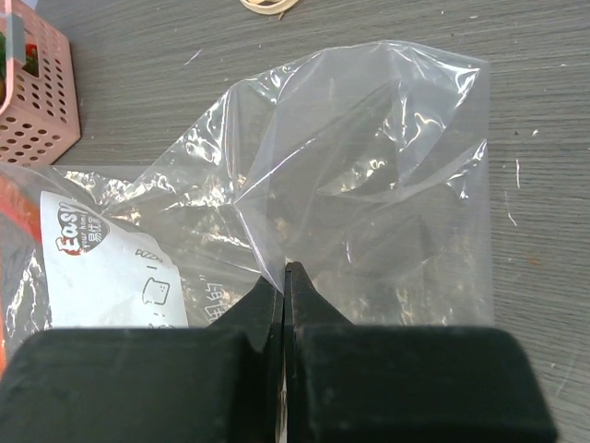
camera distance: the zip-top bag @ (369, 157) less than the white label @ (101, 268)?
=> no
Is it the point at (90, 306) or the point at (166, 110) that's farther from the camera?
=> the point at (166, 110)
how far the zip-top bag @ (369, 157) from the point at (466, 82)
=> 7.5 centimeters
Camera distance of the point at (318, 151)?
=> 23.6 centimeters
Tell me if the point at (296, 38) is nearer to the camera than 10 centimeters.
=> no
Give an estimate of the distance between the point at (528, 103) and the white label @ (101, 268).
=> 24.0 centimeters
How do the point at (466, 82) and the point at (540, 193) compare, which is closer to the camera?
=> the point at (540, 193)
